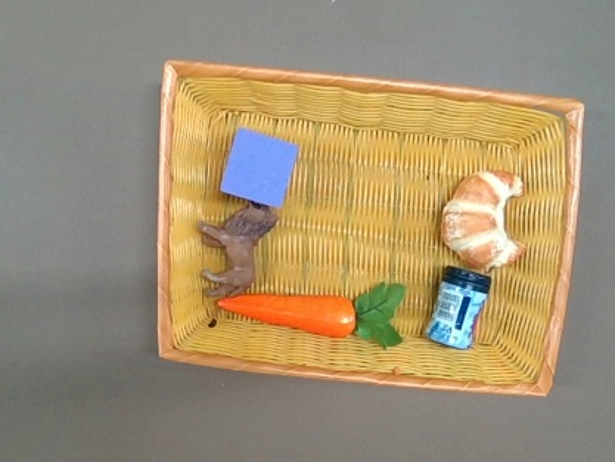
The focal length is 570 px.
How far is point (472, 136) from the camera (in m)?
0.580
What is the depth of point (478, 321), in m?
0.613
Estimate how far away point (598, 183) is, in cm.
59.4
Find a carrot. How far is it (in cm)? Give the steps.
Pixel: (328, 315)
Edges: (218, 305), (389, 316)
Apparent span = √((389 - 218)² + (316 - 305)²) = 171 px
Physical span ≈ 17.8 cm
Distance = focal length · physical span / apparent span = 570 · 17.8 / 171 = 59.3 cm
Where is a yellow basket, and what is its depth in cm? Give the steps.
Pixel: (390, 148)
Edges: (160, 211), (572, 249)
Apparent span = √((572 - 160)² + (249 - 211)²) = 414 px
Physical span ≈ 39.3 cm
Distance = focal length · physical span / apparent span = 570 · 39.3 / 414 = 54.1 cm
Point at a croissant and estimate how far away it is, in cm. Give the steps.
Pixel: (471, 226)
Edges: (480, 173), (485, 270)
Apparent span = √((485 - 480)² + (270 - 173)²) = 97 px
Physical span ≈ 9.7 cm
Distance = focal length · physical span / apparent span = 570 · 9.7 / 97 = 57.0 cm
